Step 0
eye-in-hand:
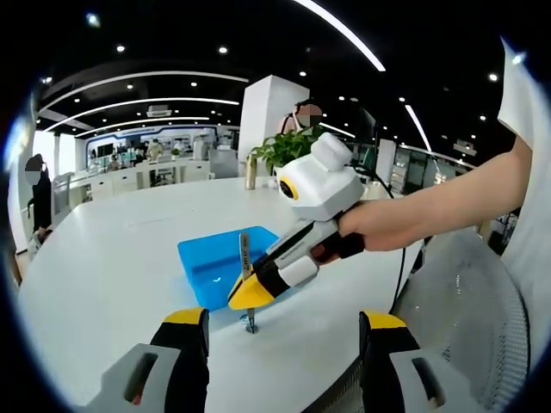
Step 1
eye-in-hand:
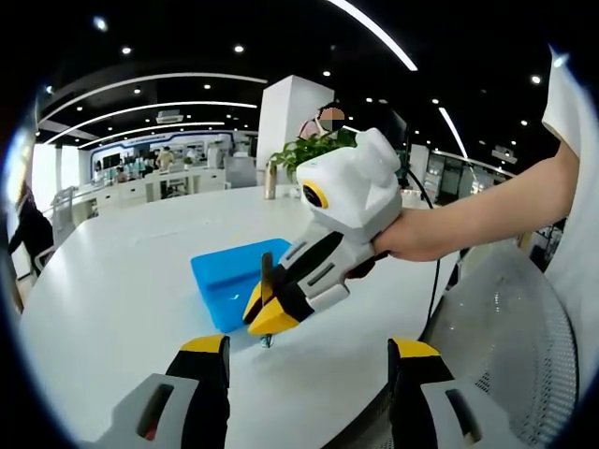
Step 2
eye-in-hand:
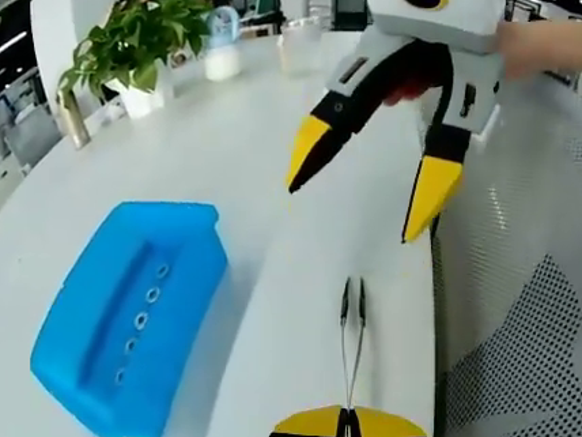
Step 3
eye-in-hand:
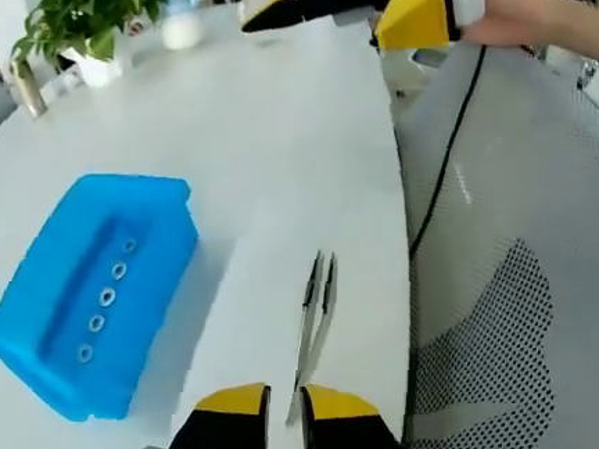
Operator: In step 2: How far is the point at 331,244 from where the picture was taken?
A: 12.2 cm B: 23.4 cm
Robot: B
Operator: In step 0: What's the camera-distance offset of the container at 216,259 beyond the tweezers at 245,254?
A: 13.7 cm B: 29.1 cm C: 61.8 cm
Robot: A
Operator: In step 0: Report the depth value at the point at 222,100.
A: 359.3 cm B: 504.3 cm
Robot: A
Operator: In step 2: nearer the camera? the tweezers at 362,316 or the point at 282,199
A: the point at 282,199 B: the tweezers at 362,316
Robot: B
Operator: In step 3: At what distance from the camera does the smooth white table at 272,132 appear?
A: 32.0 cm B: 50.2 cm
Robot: A
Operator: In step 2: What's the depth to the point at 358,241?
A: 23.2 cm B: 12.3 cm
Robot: A
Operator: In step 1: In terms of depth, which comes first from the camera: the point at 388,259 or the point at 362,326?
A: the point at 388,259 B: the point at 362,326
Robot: B
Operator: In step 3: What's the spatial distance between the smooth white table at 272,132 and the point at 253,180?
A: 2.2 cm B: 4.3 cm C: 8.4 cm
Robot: C
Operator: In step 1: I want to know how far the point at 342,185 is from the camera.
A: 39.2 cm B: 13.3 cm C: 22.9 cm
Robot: B
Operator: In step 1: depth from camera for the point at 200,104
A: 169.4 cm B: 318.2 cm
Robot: B
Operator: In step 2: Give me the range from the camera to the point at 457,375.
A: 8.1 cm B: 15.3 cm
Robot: B
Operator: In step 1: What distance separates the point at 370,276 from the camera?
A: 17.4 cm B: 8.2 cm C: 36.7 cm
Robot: C
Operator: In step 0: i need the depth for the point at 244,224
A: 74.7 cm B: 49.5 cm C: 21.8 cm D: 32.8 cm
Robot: B
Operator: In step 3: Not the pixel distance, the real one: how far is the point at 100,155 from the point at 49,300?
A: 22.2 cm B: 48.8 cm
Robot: A
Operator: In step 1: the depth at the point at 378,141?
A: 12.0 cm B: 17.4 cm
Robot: A
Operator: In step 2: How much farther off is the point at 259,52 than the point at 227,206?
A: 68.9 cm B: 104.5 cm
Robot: A
